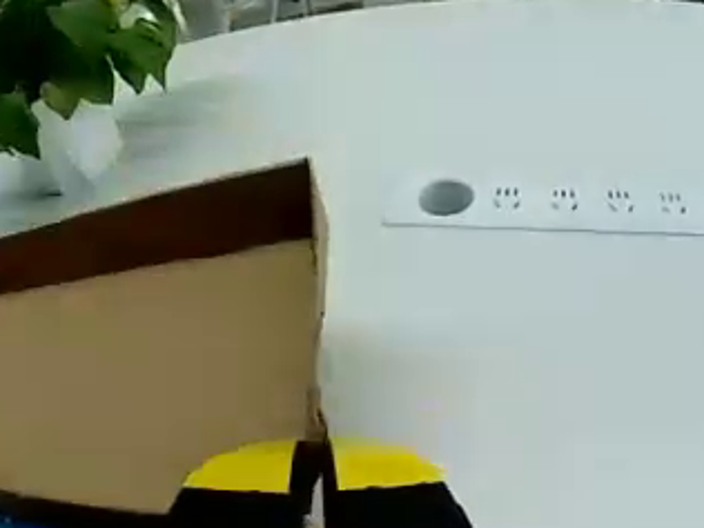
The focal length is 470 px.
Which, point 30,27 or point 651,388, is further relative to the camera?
point 30,27

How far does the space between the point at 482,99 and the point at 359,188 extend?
6.83 inches

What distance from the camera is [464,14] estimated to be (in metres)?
0.644

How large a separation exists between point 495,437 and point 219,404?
12.6 cm

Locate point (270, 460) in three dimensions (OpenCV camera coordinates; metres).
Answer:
(-0.017, 0.044, 0.098)

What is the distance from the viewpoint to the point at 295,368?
0.172 meters

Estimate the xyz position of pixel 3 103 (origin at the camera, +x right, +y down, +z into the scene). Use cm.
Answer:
(-33.0, -14.9, 33.7)

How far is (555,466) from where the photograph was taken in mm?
184

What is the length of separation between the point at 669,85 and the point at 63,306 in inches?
22.28

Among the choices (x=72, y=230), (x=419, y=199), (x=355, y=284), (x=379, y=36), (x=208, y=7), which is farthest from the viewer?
(x=208, y=7)

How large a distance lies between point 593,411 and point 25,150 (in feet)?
1.629

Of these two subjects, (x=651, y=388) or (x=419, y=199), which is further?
(x=419, y=199)

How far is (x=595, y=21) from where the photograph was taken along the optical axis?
0.540 m

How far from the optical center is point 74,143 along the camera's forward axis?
1.561ft

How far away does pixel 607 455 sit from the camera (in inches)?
7.07

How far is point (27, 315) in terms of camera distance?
238mm

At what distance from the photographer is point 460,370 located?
23.4 cm

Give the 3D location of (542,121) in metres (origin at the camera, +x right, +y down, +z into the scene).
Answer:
(0.172, -0.124, 0.381)

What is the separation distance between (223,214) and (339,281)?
97 mm

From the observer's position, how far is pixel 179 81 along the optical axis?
2.364ft

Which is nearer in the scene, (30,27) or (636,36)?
(30,27)

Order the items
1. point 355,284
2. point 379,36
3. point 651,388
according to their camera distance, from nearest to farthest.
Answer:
point 651,388, point 355,284, point 379,36

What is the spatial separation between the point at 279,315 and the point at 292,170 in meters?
0.070
